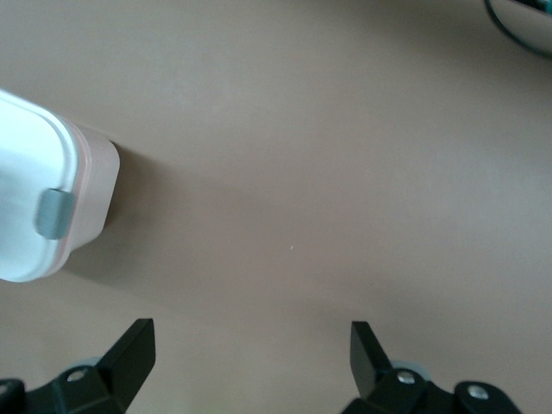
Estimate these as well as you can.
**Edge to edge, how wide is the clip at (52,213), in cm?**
It measures about 4.7cm.

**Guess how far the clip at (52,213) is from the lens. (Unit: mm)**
Looks like 449mm.

